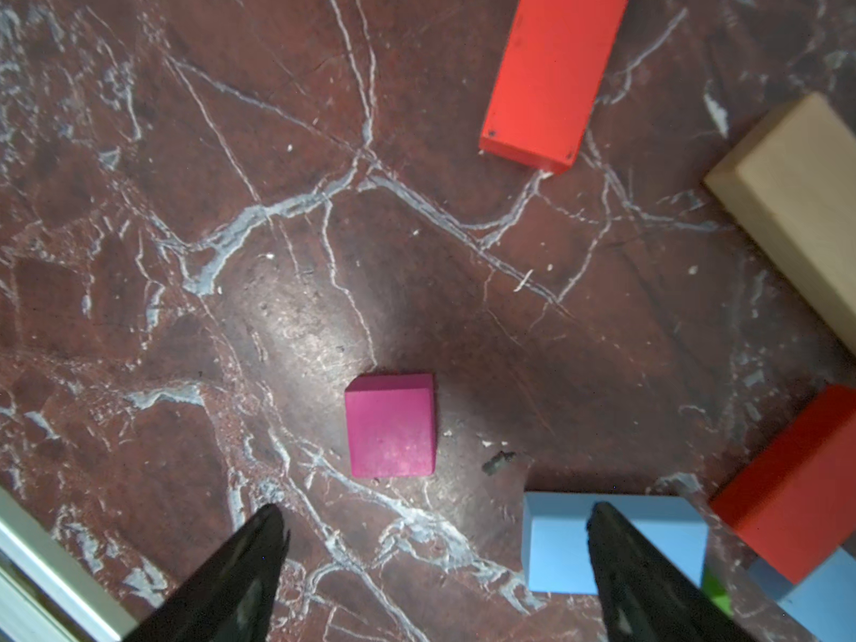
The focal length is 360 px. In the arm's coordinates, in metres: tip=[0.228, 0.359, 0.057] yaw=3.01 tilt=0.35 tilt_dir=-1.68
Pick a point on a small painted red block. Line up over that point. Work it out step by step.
Small painted red block: at (846, 453)
Going straight down, the gripper lands at: (436, 460)
Gap right in the picture ≈ 0.134 m
Gap up in the picture ≈ 0.006 m
Picture right, in the arm's axes = (cos(yaw), sin(yaw)) = (cos(3.01), sin(3.01)) = (-0.991, 0.131)
Picture up, in the arm's axes = (-sin(yaw), cos(yaw)) = (-0.131, -0.991)
Move = gap right × picture right + gap up × picture up = 0.134 × (-0.991, 0.131) + 0.006 × (-0.131, -0.991) = (-0.134, 0.012) m
New position = tip + move = (0.228, 0.359) + (-0.134, 0.012) = (0.094, 0.371) m
Length of the move = √((-0.134)² + 0.012²) = 0.135 m
Already lined up (within 0.02 m)? 0.135 ≥ 0.02, so no
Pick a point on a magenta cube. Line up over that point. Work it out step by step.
Magenta cube: at (390, 402)
Going straight down, the gripper lands at: (436, 460)
Gap right in the picture ≈ -0.016 m
Gap up in the picture ≈ 0.019 m
Picture right, in the arm's axes = (cos(yaw), sin(yaw)) = (cos(3.01), sin(3.01)) = (-0.991, 0.131)
Picture up, in the arm's axes = (-sin(yaw), cos(yaw)) = (-0.131, -0.991)
Move = gap right × picture right + gap up × picture up = -0.016 × (-0.991, 0.131) + 0.019 × (-0.131, -0.991) = (0.013, -0.021) m
New position = tip + move = (0.228, 0.359) + (0.013, -0.021) = (0.241, 0.338) m
Length of the move = √(0.013² + (-0.021)²) = 0.025 m
Already lined up (within 0.02 m)? 0.025 ≥ 0.02, so no
